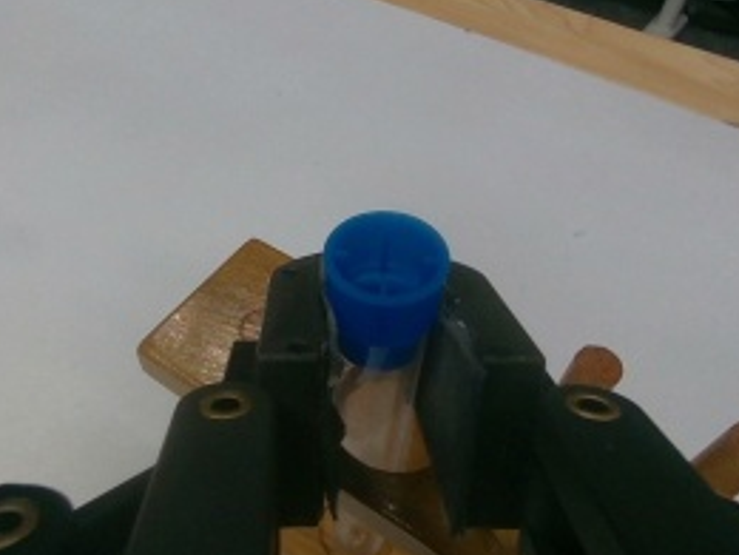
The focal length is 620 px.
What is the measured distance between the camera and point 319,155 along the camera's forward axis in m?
0.277

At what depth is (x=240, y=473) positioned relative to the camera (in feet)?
0.194

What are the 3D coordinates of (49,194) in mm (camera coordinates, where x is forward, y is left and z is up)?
(252, 136, 35)

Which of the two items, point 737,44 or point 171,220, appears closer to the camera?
point 171,220

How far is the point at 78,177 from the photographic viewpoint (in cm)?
25.9

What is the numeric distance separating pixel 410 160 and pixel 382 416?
205 millimetres

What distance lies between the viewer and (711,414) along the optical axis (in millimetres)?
209

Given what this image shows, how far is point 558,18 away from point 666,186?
0.177 metres

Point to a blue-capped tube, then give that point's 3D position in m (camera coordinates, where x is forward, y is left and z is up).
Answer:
(385, 271), at (0.085, -0.002, 0.001)

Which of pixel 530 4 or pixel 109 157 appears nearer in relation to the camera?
pixel 109 157

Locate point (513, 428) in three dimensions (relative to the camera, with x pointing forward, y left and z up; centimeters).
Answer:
(7.5, -1.7, -1.8)

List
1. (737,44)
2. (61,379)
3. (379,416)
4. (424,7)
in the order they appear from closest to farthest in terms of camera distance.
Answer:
1. (379,416)
2. (61,379)
3. (424,7)
4. (737,44)

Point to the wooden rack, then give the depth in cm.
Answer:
[208,323], 11.5 cm

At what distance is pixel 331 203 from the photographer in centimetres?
25.9

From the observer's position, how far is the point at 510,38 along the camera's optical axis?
1.265 ft

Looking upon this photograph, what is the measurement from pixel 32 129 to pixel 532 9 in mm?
311

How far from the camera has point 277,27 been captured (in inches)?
13.55

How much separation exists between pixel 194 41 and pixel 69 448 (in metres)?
0.234

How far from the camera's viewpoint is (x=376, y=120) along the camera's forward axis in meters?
0.295
